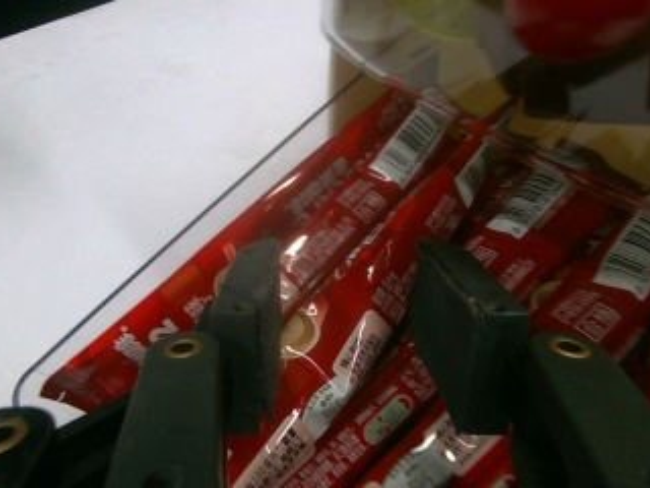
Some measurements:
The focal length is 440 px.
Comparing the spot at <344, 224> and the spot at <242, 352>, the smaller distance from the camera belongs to the spot at <242, 352>.
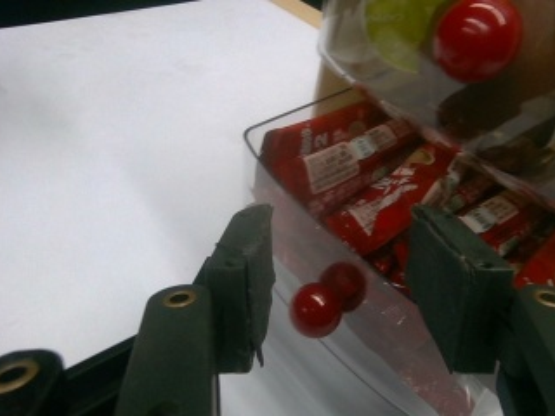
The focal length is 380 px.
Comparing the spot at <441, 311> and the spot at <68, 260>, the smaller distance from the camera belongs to the spot at <441, 311>.
